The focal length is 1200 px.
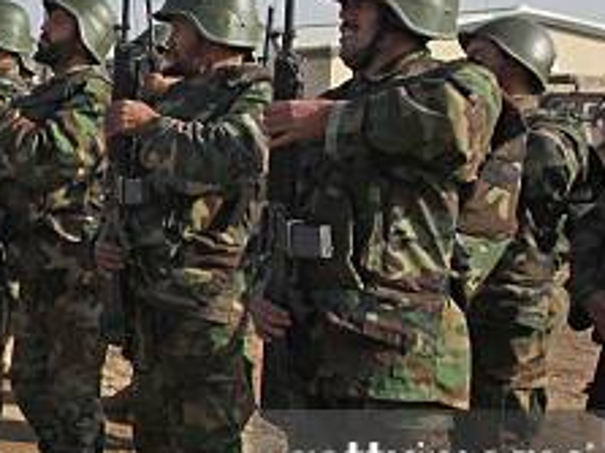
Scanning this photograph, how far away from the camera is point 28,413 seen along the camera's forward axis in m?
5.42

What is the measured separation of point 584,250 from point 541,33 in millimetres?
1335

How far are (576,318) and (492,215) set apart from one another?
0.49 metres

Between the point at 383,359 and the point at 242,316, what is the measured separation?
994 millimetres

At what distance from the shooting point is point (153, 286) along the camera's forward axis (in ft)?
14.4

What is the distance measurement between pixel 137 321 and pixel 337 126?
146 cm

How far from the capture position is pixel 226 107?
13.9ft

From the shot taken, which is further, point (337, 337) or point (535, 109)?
point (535, 109)

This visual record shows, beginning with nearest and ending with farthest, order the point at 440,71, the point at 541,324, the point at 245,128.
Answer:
the point at 440,71 < the point at 245,128 < the point at 541,324

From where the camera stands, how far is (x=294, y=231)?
3.66 m

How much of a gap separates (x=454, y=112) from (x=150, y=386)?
169 centimetres

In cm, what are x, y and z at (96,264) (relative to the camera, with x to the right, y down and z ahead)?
(-82, 15, 475)

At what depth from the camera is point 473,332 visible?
5.17 m

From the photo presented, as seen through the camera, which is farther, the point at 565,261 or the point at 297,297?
the point at 565,261

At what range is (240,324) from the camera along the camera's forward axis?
4391mm

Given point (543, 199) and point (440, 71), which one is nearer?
point (440, 71)

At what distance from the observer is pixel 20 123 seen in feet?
16.7

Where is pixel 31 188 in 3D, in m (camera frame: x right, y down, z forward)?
(-1.23, -0.18, 5.38)

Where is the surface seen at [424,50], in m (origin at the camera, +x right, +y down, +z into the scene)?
(0.35, -0.52, 3.75)

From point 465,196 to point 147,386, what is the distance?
141cm

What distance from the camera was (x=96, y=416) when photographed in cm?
527

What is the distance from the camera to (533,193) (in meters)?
5.19

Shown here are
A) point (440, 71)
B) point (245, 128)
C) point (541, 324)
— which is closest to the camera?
point (440, 71)
